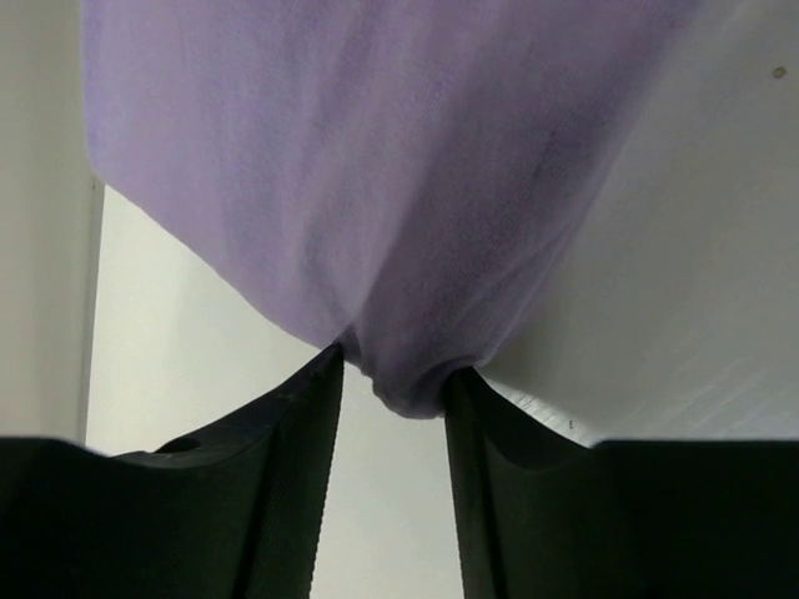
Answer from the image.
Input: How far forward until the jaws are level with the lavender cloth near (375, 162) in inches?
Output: approximately 1.1in
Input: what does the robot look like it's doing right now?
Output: gripping and handling a cloth
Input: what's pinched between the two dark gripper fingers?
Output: a bunched-up bit of purple cloth
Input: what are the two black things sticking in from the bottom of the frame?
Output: the gripper's fingers
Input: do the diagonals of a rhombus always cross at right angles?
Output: Yes, a rhombus's diagonals are always perpendicular to each other.
